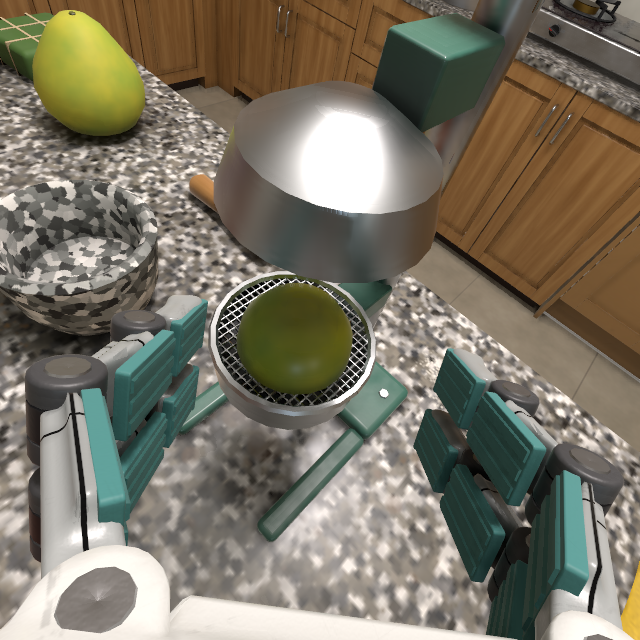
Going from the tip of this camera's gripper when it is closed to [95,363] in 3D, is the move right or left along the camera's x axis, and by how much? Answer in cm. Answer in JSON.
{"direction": "left", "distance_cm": 4.9}

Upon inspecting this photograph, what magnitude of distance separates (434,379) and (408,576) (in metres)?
0.208

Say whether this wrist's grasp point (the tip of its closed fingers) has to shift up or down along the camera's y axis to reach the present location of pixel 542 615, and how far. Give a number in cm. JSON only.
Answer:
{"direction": "down", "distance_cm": 2.2}

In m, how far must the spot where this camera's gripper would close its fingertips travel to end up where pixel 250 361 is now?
0.089

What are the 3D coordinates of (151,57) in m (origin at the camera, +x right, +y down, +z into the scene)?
(-0.876, -1.365, 2.029)

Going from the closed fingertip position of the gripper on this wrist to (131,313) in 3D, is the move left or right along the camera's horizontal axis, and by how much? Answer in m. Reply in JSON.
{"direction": "left", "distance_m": 0.055}

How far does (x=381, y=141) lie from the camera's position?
129 mm

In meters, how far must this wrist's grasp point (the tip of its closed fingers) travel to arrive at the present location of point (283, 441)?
0.269

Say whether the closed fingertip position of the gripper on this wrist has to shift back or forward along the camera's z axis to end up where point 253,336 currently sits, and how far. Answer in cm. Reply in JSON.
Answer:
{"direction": "forward", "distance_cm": 7.6}

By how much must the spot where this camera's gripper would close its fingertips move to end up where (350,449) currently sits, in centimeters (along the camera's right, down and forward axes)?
(3.1, 10.1, 24.0)

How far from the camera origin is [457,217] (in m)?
1.756

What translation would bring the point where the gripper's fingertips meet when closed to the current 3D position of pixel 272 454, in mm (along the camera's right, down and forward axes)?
(-46, 106, 239)

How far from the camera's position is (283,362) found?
21.7 cm

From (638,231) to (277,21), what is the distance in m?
1.763

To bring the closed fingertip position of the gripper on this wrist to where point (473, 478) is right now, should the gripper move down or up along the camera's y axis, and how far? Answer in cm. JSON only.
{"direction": "down", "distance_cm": 2.4}

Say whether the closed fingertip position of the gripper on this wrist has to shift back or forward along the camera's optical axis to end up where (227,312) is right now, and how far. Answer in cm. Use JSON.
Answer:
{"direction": "forward", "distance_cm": 11.8}

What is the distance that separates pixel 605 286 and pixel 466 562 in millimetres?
1756

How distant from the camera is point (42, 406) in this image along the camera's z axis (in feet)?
0.254

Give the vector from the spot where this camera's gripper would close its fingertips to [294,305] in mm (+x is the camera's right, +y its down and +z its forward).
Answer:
(-14, -35, 77)

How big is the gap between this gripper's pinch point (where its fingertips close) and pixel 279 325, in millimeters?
79
